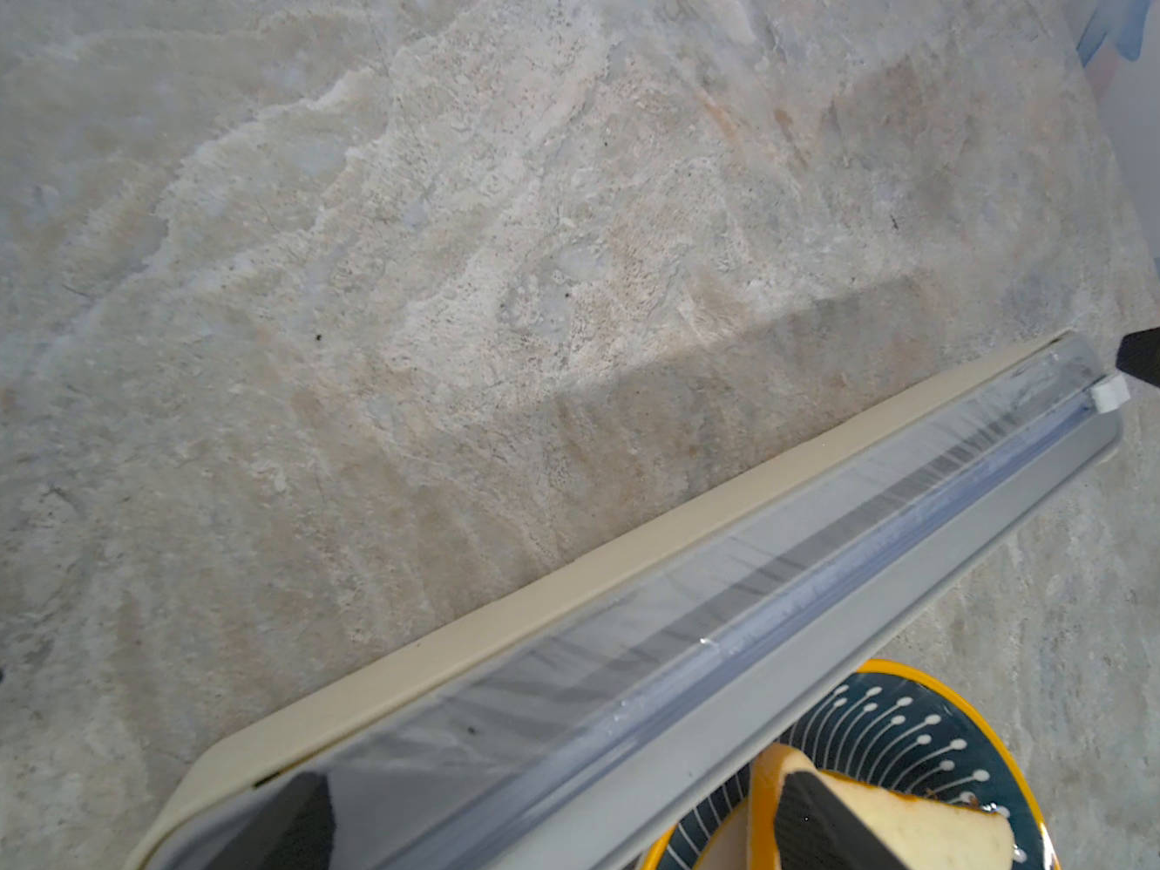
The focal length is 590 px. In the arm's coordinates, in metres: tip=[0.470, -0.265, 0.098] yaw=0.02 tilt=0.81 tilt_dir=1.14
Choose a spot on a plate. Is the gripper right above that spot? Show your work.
Plate: at (893, 730)
Spot straight below the gripper: (441, 718)
Offset right in the picture ≈ 0.164 m
Offset up in the picture ≈ -0.012 m
Picture right, in the arm's axes = (cos(yaw), sin(yaw)) = (cos(0.02), sin(0.02)) = (1.000, 0.020)
Picture up, in the arm's axes = (-sin(yaw), cos(yaw)) = (-0.020, 1.000)
Move = offset right · picture right + offset up · picture up = 0.164 · (1.000, 0.020) + (-0.012) · (-0.020, 1.000) = (0.164, -0.009) m
New position = tip + move = (0.470, -0.265) + (0.164, -0.009) = (0.634, -0.274) m
Distance to move = √(0.164² + (-0.009)²) = 0.164 m
Lined up (within 0.02 m)? 0.164 ≥ 0.02, so no
